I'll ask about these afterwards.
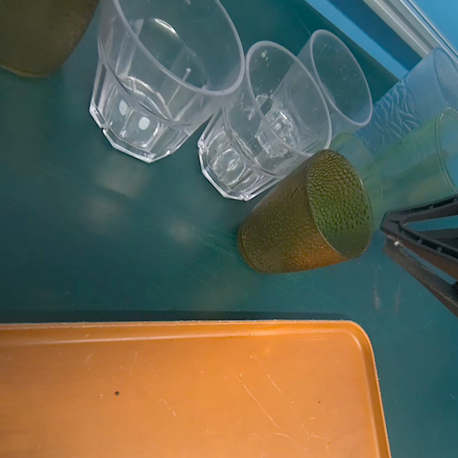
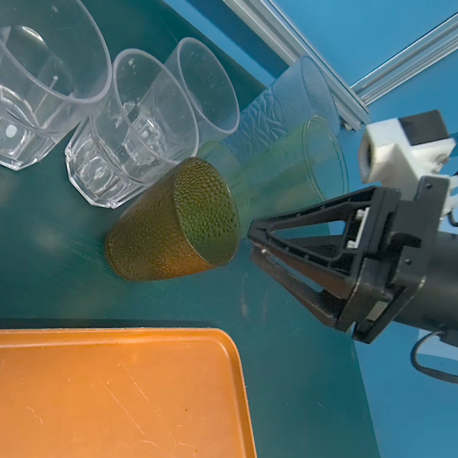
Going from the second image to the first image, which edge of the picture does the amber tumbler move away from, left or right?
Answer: Left
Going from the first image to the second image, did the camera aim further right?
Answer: Yes
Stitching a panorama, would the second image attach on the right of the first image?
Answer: Yes
